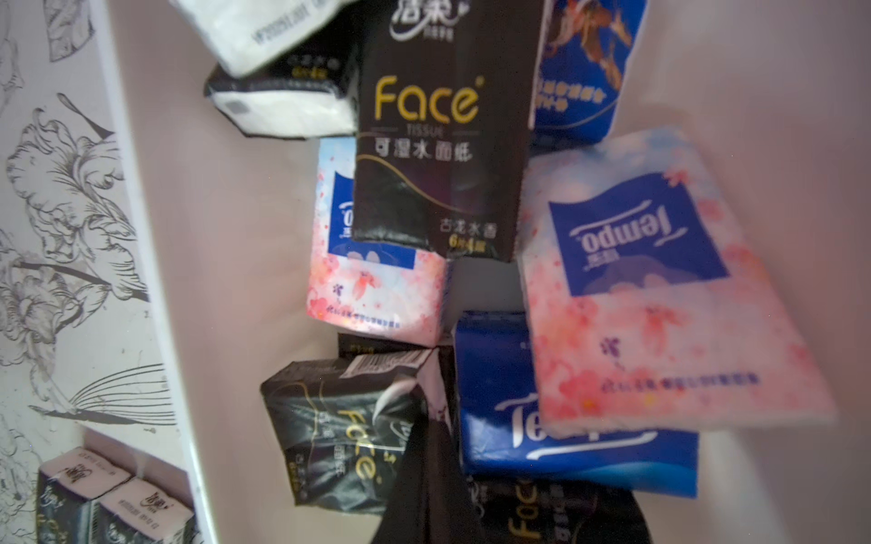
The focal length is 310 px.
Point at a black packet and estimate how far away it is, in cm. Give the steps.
Pixel: (452, 59)
Edges: (360, 124), (531, 130)
Apparent size = sqrt((531 - 360)^2 + (130 - 124)^2) = 171 px
Actual size: about 4.2 cm
Depth = focal length * actual size / apparent size = 310 * 4.2 / 171 = 7.6 cm
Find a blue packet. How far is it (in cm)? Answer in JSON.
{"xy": [648, 459], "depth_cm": 9.2}
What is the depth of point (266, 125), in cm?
10.0
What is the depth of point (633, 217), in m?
0.078
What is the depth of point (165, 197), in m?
0.085
